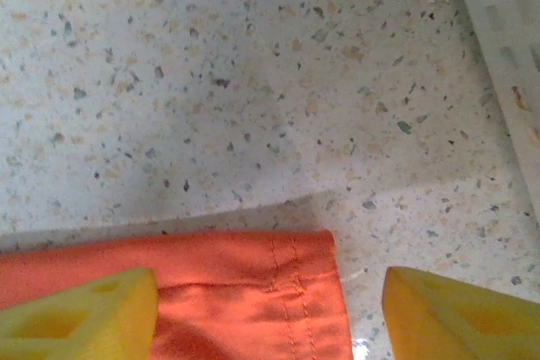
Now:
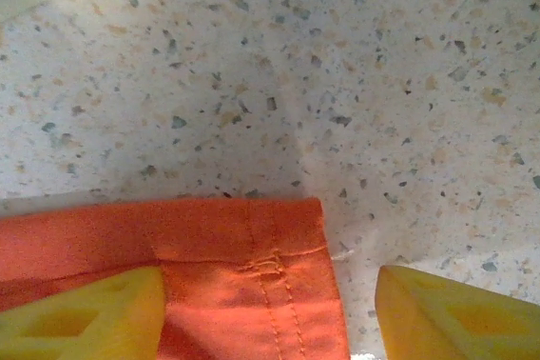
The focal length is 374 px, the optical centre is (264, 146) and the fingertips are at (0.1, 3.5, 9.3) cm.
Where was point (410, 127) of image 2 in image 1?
[282, 84]
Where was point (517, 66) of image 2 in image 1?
[370, 26]
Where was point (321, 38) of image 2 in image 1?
[196, 13]
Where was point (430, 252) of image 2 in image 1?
[314, 196]
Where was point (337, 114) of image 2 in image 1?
[216, 77]
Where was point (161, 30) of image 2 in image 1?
[56, 15]
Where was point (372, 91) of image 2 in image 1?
[245, 56]
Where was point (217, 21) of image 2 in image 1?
[105, 3]
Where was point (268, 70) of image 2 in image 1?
[153, 43]
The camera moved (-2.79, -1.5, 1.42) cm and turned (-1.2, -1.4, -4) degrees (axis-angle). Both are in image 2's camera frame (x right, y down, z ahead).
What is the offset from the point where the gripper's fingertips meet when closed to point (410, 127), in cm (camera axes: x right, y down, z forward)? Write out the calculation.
Match in image 1: (282, 84)
Lens distortion: small
With the camera's turn undone = (282, 84) rotated by (1.2, 1.4, 4) degrees = (296, 78)
Disparity in x = 296 − 410 = -114 px
Pixels from centre = 296 − 264 = 32 px
Depth = (focal length × move right − pixels from centre × move ahead) / disparity = (374 × (-2.79) − 32 × 1.42) / (-114) = (-1043.46 − 45.44) / (-114) = -1088.9 / (-114) = 9.6 cm
Right of the camera = (x − centre x) × depth / focal length = (410 − 264) × 9.6 / 374 = 3.7 cm
Down from the camera = (y − centre y) × depth / focal length = (127 − 146) × 9.6 / 374 = -0.5 cm
From the fingertips = (right, down, depth) − fingertips = (3.7, -0.5, 9.6) − (0.1, 3.5, 9.3) = (3.6, -4.0, 0.3) cm
Between the fingers? no
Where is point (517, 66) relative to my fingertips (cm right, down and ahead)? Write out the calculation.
Match in image 1: (370, 26)
Lens distortion: small
With the camera's turn undone = (370, 26) rotated by (1.2, 1.4, 4) degrees = (389, 25)
Disparity in x = 389 − 517 = -128 px
Pixels from centre = 389 − 264 = 125 px
Depth = (focal length × move right − pixels from centre × move ahead) / disparity = (374 × (-2.79) − 125 × 1.42) / (-128) = (-1043.46 − 177.5) / (-128) = -1220.96 / (-128) = 9.5 cm
Right of the camera = (x − centre x) × depth / focal length = (517 − 264) × 9.5 / 374 = 6.4 cm
Down from the camera = (y − centre y) × depth / focal length = (66 − 146) × 9.5 / 374 = -2.0 cm
From the fingertips = (right, down, depth) − fingertips = (6.4, -2.0, 9.5) − (0.1, 3.5, 9.3) = (6.3, -5.5, 0.2) cm
Between the fingers? no
